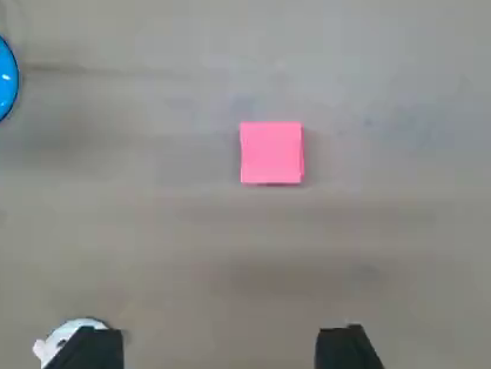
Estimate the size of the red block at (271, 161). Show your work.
Actual size ≈ 6.3 cm
Edge pixels: (271, 121), (271, 185)
Size in the image = 185 − 121 = 64 px
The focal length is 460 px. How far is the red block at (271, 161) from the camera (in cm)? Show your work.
Distance = focal length × actual size / size in the image = 460 × 6.3 / 64 = 45.3 cm
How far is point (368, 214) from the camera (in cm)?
57.2
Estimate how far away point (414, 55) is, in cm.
54.3
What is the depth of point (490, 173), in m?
0.556
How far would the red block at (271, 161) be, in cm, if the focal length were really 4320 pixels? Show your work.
Distance = focal length × actual size / size in the image = 4320 × 6.3 / 64 = 425.2 cm
